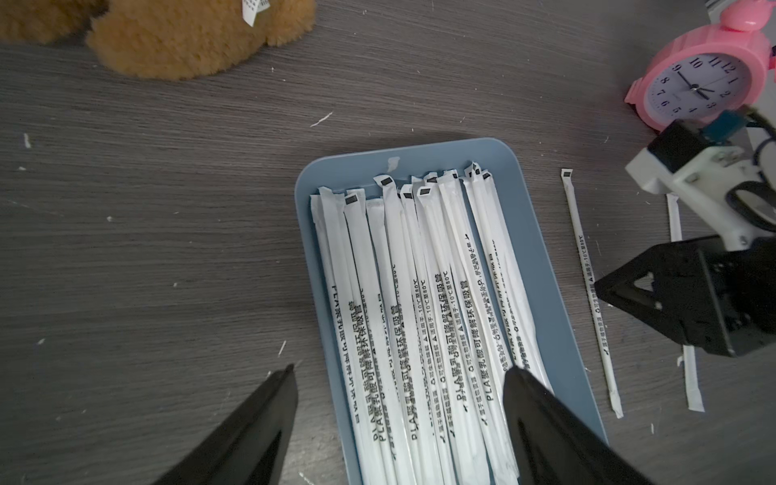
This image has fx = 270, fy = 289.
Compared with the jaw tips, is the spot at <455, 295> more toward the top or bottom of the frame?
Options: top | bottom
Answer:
top
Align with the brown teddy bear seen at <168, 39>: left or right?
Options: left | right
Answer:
left
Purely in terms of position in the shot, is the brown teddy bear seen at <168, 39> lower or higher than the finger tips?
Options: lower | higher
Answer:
higher
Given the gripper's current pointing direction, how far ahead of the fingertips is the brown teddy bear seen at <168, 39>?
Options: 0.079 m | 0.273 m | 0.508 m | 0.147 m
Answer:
0.147 m
